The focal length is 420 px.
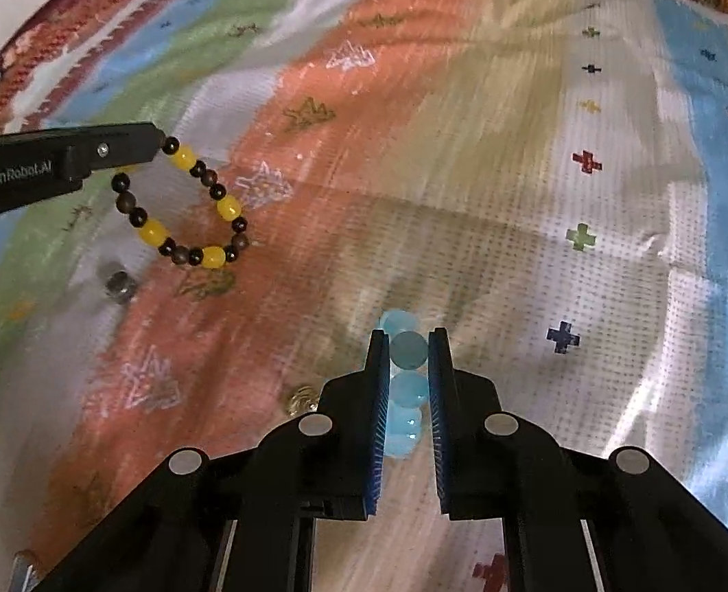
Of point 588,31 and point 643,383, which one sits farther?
point 588,31

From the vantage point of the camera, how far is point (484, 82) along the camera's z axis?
26.7cm

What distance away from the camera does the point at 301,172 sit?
9.94 inches

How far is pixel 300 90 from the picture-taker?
0.29m

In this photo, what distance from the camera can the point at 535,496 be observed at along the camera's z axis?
6.1 centimetres

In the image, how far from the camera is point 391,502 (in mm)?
167

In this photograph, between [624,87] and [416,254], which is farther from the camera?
[624,87]

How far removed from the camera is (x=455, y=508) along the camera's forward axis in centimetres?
7.0

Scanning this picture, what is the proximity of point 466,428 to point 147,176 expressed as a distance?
28.3 cm

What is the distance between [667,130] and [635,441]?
0.21 meters

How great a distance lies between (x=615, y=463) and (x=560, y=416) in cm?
11.7

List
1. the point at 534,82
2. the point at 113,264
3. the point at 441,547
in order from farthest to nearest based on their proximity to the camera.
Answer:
the point at 534,82 > the point at 113,264 > the point at 441,547

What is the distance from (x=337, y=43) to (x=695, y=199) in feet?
0.99

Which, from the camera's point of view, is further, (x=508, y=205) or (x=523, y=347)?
(x=508, y=205)

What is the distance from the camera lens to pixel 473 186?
8.92 inches

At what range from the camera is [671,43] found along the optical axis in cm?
27.2

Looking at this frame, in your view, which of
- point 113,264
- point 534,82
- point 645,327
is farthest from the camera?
point 534,82

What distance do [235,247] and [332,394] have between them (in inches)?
6.25

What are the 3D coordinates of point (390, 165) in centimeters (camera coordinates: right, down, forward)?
(1.5, -7.8, 24.4)

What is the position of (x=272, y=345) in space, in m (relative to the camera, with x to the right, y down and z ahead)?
(-0.046, 0.025, 0.206)

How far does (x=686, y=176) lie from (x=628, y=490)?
0.796 ft

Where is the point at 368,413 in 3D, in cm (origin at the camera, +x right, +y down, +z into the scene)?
(0.1, 2.5, 8.7)

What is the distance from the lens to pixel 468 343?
0.19 meters
